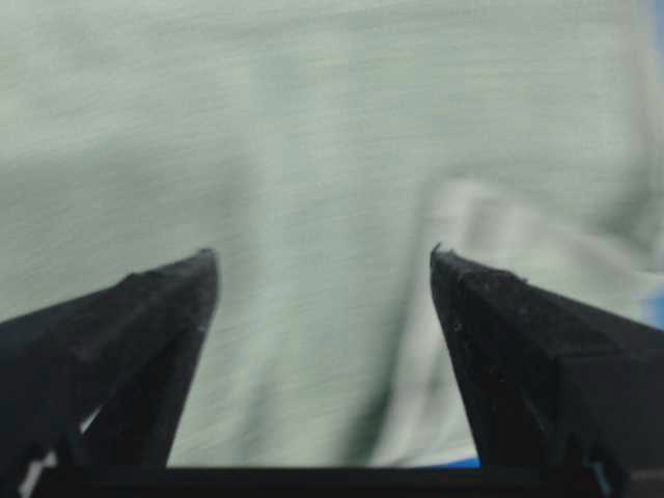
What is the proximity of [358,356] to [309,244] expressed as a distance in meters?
0.048

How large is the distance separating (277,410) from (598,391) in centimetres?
18.1

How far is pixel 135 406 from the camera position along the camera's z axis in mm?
131

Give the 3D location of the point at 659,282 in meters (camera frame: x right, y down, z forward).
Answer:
(0.142, 0.016, 0.274)

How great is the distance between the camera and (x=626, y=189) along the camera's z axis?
0.875ft

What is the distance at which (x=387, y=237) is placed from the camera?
25.1cm

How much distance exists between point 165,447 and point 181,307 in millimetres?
28

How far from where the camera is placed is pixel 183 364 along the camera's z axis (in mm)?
139

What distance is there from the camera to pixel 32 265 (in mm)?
231

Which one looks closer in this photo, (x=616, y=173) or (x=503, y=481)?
(x=503, y=481)

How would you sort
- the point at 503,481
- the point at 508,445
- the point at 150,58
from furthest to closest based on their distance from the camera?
the point at 150,58 > the point at 508,445 > the point at 503,481

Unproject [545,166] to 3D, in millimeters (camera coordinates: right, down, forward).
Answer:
(89, -31, 260)

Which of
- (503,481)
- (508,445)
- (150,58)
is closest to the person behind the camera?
(503,481)

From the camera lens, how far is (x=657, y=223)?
0.886 feet

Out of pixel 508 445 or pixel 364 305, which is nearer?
pixel 508 445

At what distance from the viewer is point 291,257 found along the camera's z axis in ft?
0.804

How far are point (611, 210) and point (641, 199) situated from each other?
1.4 cm

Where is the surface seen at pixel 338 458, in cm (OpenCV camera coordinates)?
(0.8, 8.5, 26.2)

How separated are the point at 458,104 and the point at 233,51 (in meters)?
0.086

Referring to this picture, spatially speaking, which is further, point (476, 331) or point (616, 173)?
point (616, 173)

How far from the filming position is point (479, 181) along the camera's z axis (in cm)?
25.6

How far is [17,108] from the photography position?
0.222 metres

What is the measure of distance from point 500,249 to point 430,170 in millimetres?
43
